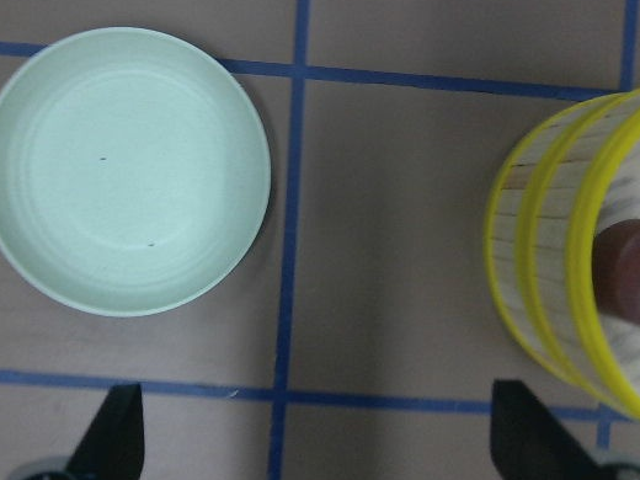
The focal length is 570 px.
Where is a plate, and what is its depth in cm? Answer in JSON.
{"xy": [124, 170], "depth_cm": 41.4}
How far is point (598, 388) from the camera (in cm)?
33.0
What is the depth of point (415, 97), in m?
0.423
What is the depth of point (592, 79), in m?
0.426
